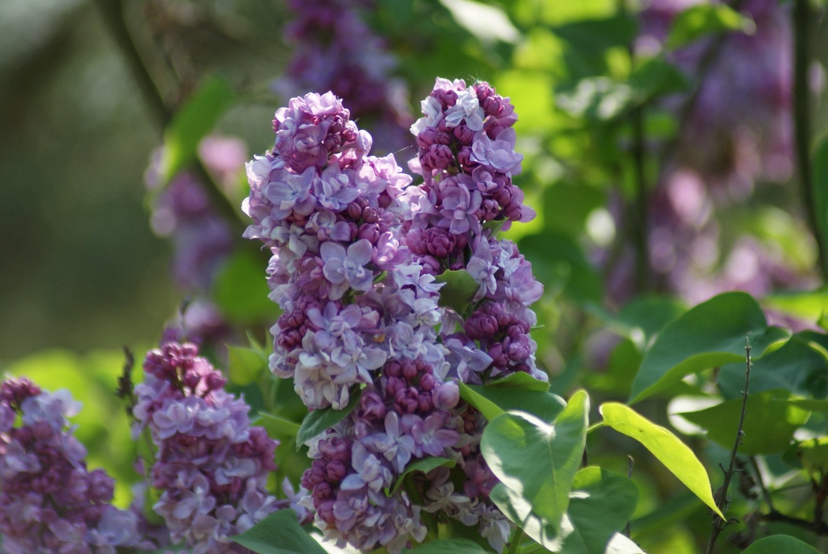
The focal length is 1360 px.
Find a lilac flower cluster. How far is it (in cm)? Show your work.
Location: (473, 248)
Edge pixels: (463, 82), (496, 549)
Size in pixels = √((496 − 463)² + (549 − 82)²) = 468 px
Real size ≈ 18.3 cm
Distance = focal length × real size ÷ size in pixels = 1360 × 18.3 ÷ 468 = 53.2 cm
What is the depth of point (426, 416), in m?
0.52
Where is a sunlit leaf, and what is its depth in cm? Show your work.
Location: (538, 457)
Edge pixels: (546, 537), (576, 392)
Size in pixels = √((576 − 546)² + (537 − 392)²) = 148 px
Real size ≈ 5.2 cm
Distance = focal length × real size ÷ size in pixels = 1360 × 5.2 ÷ 148 = 47.8 cm
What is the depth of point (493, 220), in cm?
53.7
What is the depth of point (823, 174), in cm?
72.7
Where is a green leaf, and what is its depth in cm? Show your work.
Location: (705, 342)
Edge pixels: (633, 382), (763, 312)
Size in pixels = √((763 − 633)² + (382 − 312)²) = 148 px
Real size ≈ 6.5 cm
Distance = focal length × real size ÷ size in pixels = 1360 × 6.5 ÷ 148 = 59.7 cm
